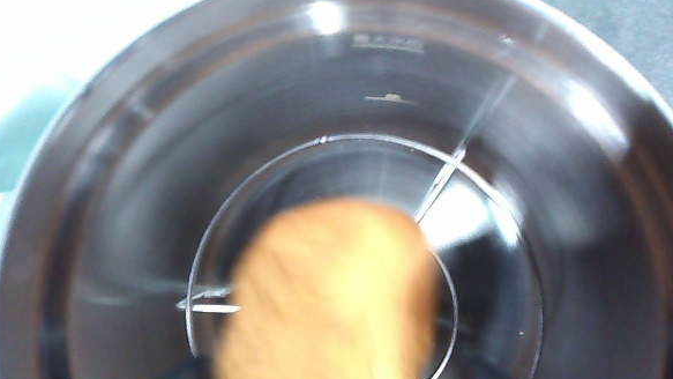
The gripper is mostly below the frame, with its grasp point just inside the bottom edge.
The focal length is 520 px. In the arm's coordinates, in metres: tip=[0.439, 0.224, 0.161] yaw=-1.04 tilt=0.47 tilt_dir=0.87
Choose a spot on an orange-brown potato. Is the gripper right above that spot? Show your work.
Orange-brown potato: pixel (322, 353)
Going straight down, the gripper lands at: (335, 370)
Gap right in the picture ~ 0.000 m
Gap up in the picture ~ 0.006 m
Picture right, in the arm's axes = (cos(yaw), sin(yaw)) = (cos(-1.04), sin(-1.04)) = (0.506, -0.862)
Picture up, in the arm's axes = (-sin(yaw), cos(yaw)) = (0.862, 0.506)
Move = gap right * picture right + gap up * picture up = 0.000 * (0.506, -0.862) + 0.006 * (0.862, 0.506) = (0.005, 0.003) m
Goal = tip + move = (0.439, 0.224) + (0.005, 0.003) = (0.444, 0.227) m
Distance to move = sqrt(0.005**2 + 0.003**2) = 0.006 m
Lined up (within 0.02 m)? 0.006 < 0.02, so yes
